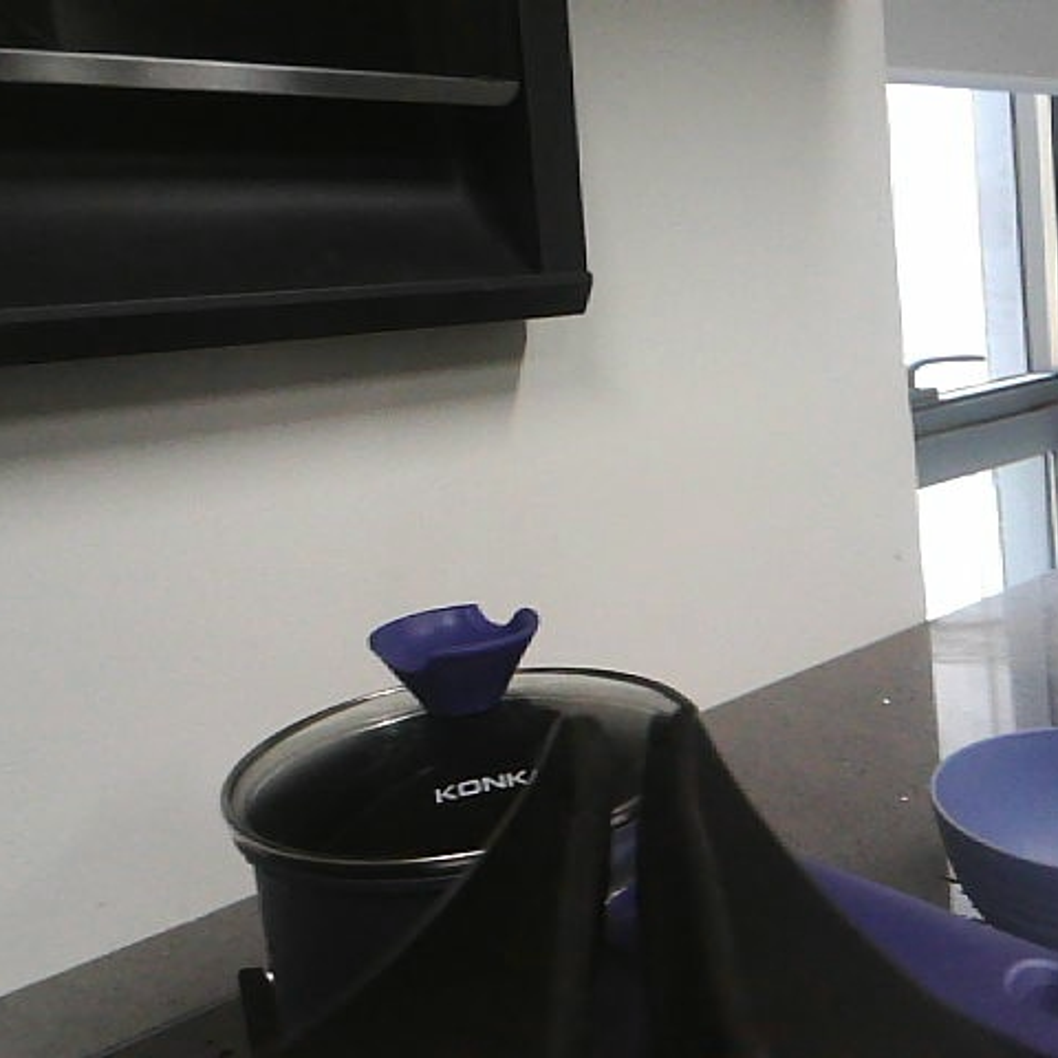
An arrow drawn on the photo from the purple handle at (1003, 986) to the lid knob at (455, 655) points which way horizontally, left or right?
(A) right (B) left
=> (B)
Cutting a taut straight cable from the camera to each object, which object, the lid knob at (455, 655) or the purple handle at (1003, 986), gets the shorter cable?
(A) the purple handle (B) the lid knob
=> (A)
Would pushing the purple handle at (1003, 986) to the right, as seen from the camera, move it toward the lid knob at (455, 655)?
(A) yes (B) no
=> (B)
